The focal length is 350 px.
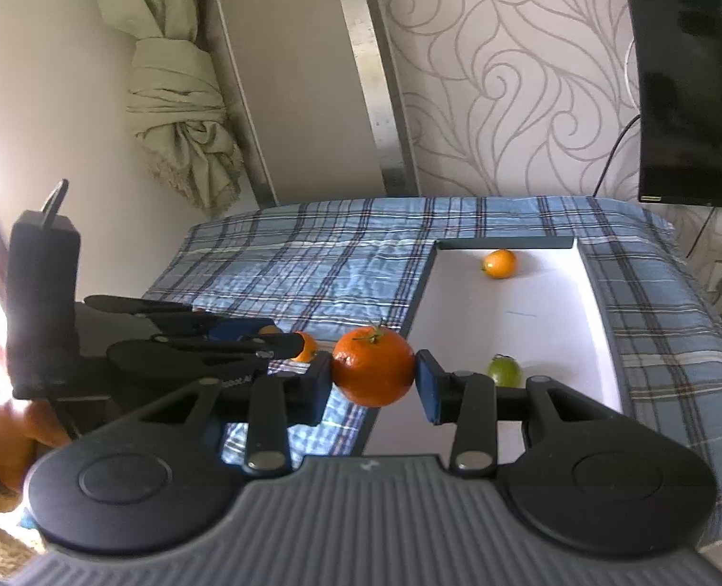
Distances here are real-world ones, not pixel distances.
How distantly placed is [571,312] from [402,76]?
53.3 centimetres

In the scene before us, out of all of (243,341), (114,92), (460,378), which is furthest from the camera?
(114,92)

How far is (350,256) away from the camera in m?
0.508

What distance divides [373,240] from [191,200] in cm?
45.6

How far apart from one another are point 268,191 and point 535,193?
597 millimetres

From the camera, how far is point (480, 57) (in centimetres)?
50.7

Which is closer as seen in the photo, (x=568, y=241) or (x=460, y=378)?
(x=460, y=378)

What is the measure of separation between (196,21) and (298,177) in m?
0.451

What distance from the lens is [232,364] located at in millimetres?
162

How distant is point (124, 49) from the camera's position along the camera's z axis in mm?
528

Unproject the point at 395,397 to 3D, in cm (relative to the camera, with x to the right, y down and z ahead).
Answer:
(1.3, 4.0, 13.2)

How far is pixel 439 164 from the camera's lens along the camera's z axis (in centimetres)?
67.0

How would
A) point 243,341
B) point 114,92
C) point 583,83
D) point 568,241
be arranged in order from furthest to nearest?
point 114,92 → point 583,83 → point 568,241 → point 243,341

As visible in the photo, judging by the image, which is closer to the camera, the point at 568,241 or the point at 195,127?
the point at 568,241

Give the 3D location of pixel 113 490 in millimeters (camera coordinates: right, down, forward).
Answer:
(-42, 34, 42)

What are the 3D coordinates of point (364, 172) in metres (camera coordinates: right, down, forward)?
(0.007, -0.244, 0.688)

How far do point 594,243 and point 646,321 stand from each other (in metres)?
0.157

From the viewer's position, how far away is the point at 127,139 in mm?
616

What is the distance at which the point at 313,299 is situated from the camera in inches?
17.19

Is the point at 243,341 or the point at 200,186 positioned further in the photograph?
the point at 200,186

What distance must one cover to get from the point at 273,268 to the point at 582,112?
2.016ft

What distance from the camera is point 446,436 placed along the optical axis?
23.4 cm

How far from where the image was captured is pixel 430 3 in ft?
1.543
